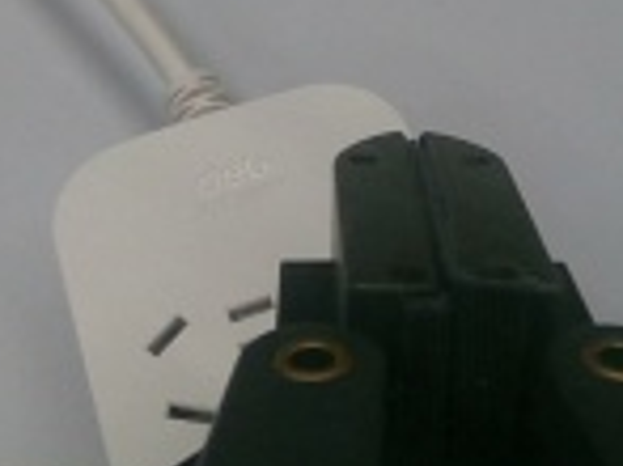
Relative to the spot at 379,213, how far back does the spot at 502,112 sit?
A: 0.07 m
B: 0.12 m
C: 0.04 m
B
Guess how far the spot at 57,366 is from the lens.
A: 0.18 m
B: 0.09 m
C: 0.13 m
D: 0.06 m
A
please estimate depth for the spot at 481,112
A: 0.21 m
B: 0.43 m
A
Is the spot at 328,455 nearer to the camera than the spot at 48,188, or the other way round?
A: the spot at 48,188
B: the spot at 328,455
B
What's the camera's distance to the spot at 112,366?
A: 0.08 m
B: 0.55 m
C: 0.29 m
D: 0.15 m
D
